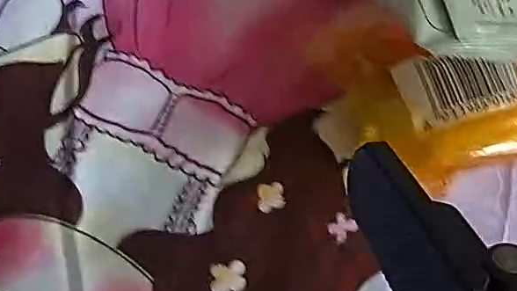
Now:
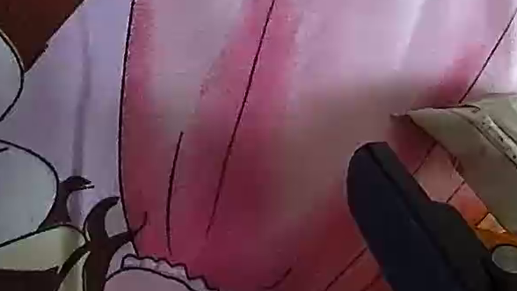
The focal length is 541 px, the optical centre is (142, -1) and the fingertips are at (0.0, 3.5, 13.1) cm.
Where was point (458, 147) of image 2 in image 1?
out of view
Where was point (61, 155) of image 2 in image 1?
out of view
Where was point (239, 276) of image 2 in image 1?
[190, 71]
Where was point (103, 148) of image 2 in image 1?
out of view
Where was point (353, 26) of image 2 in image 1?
out of view
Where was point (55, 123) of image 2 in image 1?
out of view
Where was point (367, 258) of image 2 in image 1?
[294, 65]
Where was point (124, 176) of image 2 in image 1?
out of view
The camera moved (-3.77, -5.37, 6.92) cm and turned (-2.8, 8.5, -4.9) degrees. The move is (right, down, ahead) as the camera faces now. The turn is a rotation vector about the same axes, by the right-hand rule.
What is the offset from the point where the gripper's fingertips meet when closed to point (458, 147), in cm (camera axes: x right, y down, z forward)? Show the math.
Match in image 1: out of view, so can't triangulate
Depth by eye ≈ 12.5 cm
Right of the camera ≈ 8.6 cm
Down from the camera ≈ 4.0 cm
From the fingertips = (right, down, depth) - fingertips = (8.6, 4.0, 12.5) - (0.0, 3.5, 13.1) = (8.6, 0.5, -0.6) cm
Between the fingers? no
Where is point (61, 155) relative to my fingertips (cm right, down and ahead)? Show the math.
Match in image 1: out of view, so can't triangulate
Depth by eye ≈ 12.0 cm
Right of the camera = (x - centre x) × depth / focal length = (61 - 142) × 12.0 / 541 = -1.8 cm
Down from the camera = (y - centre y) × depth / focal length = (155 - (-1)) × 12.0 / 541 = 3.5 cm
From the fingertips = (right, down, depth) - fingertips = (-1.8, 3.5, 12.0) - (0.0, 3.5, 13.1) = (-1.8, 0.0, -1.1) cm
Between the fingers? yes
